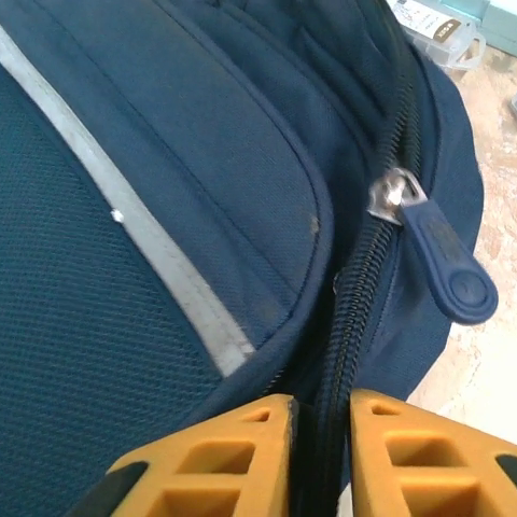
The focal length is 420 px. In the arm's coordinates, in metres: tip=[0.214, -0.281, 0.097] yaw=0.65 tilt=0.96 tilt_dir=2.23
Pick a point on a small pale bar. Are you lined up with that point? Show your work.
Small pale bar: at (438, 30)
Spot straight below the gripper: (322, 415)
Offset right in the picture ~ 0.070 m
Offset up in the picture ~ 0.229 m
Picture right, in the arm's axes = (cos(yaw), sin(yaw)) = (cos(0.65), sin(0.65)) = (0.796, 0.605)
Picture up, in the arm's axes = (-sin(yaw), cos(yaw)) = (-0.605, 0.796)
Move = offset right * picture right + offset up * picture up = 0.070 * (0.796, 0.605) + 0.229 * (-0.605, 0.796) = (-0.083, 0.225) m
Target = tip + move = (0.214, -0.281) + (-0.083, 0.225) = (0.131, -0.056) m
Distance to move = sqrt((-0.083)**2 + 0.225**2) = 0.240 m
Lined up (within 0.02 m)? 0.240 >= 0.02, so no
